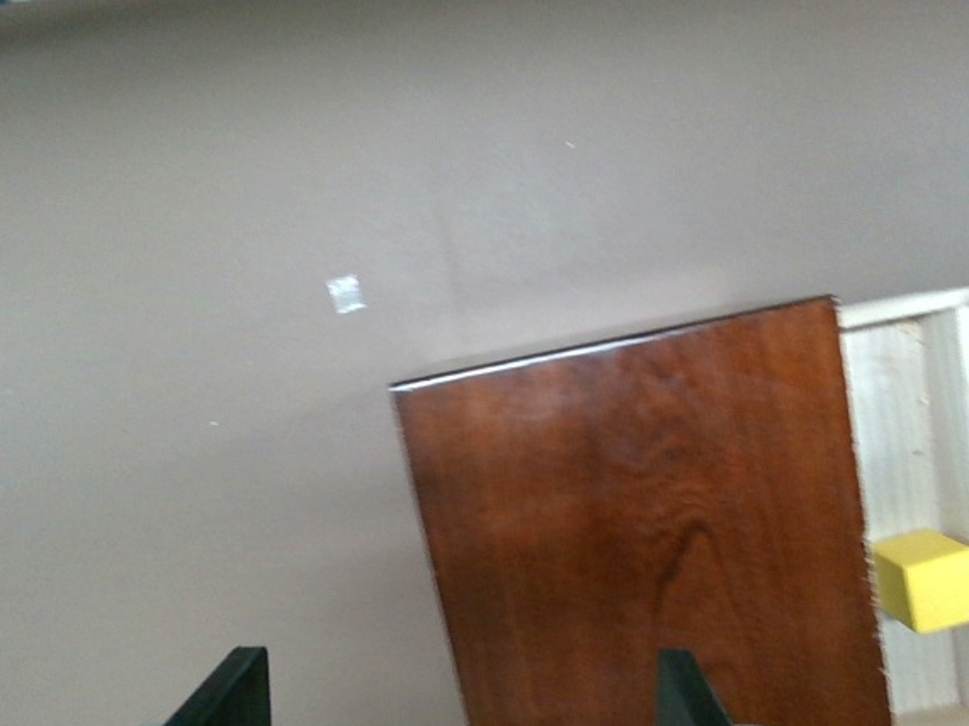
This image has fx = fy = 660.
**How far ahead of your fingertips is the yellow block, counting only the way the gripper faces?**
26cm

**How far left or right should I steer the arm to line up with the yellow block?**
29cm to the right

